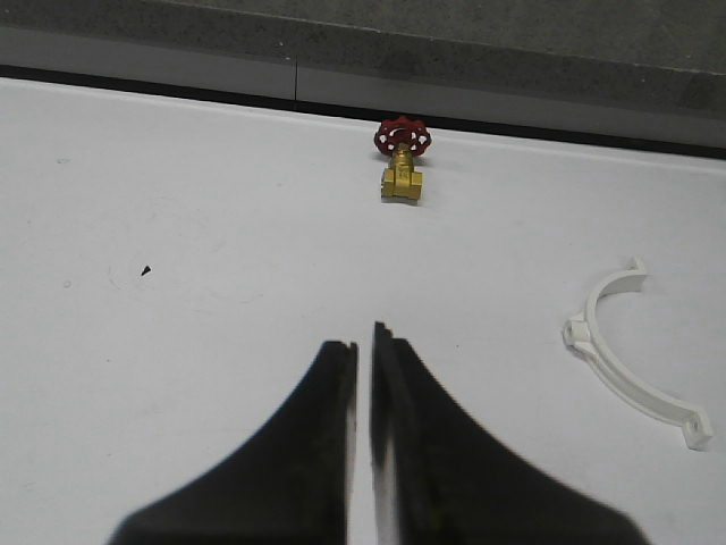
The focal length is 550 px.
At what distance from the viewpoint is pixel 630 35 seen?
1.791 ft

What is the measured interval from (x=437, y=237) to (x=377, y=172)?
0.094m

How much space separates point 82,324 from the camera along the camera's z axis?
369mm

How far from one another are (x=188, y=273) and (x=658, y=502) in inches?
13.25

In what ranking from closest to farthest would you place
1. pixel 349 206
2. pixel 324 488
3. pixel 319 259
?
pixel 324 488, pixel 319 259, pixel 349 206

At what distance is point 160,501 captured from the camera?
2.40 inches

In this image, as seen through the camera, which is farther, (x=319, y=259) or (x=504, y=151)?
(x=504, y=151)

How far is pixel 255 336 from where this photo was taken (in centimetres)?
37.7

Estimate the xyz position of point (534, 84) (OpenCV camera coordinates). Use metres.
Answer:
(0.162, -0.155, 0.532)

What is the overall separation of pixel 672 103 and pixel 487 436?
0.554 m

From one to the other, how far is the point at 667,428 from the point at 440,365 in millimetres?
148

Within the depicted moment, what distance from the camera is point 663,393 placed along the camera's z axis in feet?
1.169

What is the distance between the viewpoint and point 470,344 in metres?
0.391

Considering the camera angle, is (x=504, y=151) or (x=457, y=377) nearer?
(x=457, y=377)

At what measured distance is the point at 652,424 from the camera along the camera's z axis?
0.361m

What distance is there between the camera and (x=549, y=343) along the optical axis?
0.398m

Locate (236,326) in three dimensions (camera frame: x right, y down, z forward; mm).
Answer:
(-87, 54, 381)

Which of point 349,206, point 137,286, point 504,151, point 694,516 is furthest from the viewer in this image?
point 504,151

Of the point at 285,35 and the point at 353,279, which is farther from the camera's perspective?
the point at 285,35

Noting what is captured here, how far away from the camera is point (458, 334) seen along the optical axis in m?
0.396

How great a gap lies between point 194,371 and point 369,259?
15.6 cm

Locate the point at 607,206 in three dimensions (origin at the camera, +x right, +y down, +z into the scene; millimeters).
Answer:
(223, -38, 514)

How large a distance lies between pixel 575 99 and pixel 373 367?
500mm
